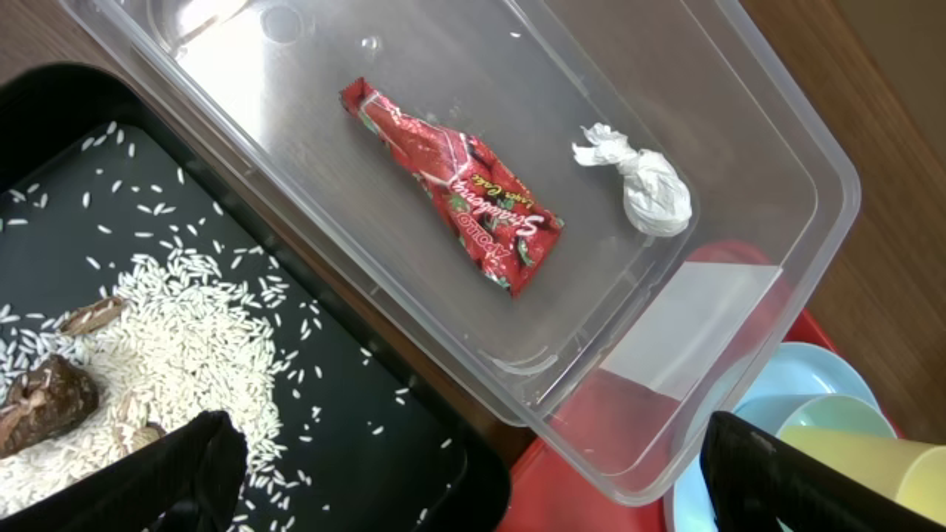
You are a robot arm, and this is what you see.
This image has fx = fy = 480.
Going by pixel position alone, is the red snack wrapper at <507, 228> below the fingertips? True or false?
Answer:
False.
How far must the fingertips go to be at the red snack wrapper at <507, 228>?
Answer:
The gap is 17.5 centimeters.
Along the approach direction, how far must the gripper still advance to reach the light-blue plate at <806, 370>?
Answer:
Still 19.3 centimeters.
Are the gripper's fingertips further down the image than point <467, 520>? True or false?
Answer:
False.
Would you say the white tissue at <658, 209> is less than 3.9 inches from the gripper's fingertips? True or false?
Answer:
False
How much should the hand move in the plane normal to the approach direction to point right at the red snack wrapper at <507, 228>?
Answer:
It's 1.9 centimeters right and 2.3 centimeters down.
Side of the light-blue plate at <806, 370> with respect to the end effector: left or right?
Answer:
Right, judging by the image.
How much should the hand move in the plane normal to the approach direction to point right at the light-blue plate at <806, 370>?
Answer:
You'd move 23.0 centimeters right and 13.5 centimeters down.
